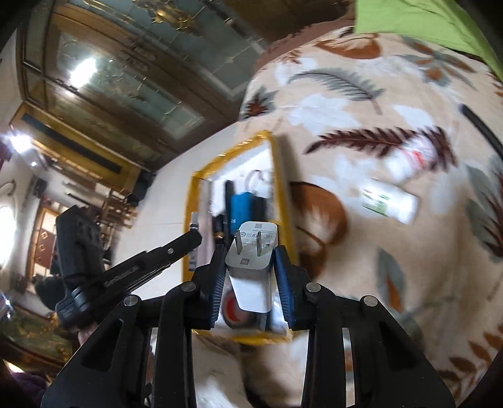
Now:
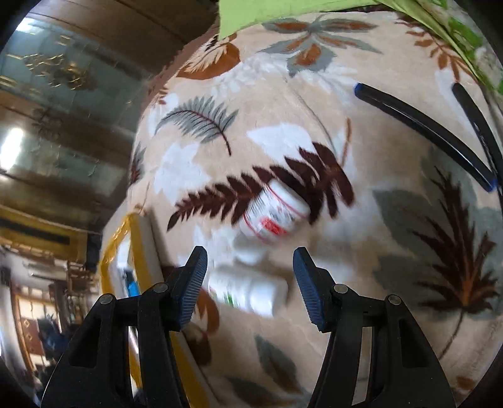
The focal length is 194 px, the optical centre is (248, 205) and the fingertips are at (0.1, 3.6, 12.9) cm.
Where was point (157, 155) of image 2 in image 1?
[294, 98]
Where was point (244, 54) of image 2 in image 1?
[385, 52]
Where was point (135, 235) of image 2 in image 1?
[274, 146]
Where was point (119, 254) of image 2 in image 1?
[227, 167]
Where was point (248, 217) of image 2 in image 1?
[394, 156]
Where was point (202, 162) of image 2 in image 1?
[353, 113]
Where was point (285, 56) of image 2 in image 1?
[417, 67]
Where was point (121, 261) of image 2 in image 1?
[228, 174]
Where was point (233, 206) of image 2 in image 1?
[380, 147]
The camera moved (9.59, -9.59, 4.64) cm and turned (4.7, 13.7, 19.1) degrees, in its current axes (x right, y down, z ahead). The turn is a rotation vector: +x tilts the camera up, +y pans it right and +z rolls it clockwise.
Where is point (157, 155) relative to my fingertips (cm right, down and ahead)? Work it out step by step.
In image 1: (294, 98)
Lens distortion: too large to triangulate
Estimated depth: about 29.4 cm
Right of the camera: about -15.4 cm
Down from the camera: about -8.5 cm
From the fingertips = (right, down, depth) - fingertips = (-15.4, -8.5, 29.4) - (0.1, 3.6, 12.9) = (-15.5, -12.1, 16.5) cm
If I closed now, would that point be between the fingertips? no
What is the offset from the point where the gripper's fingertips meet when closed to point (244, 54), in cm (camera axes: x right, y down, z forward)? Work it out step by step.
In image 1: (385, 52)
Lens distortion: too large to triangulate
Estimated depth: about 21.3 cm
Right of the camera: about -0.6 cm
Down from the camera: about -21.5 cm
From the fingertips = (right, down, depth) - fingertips = (-0.6, -21.5, 21.3) - (0.1, 3.6, 12.9) = (-0.7, -25.1, 8.4) cm
If I closed now, would that point be between the fingertips? no
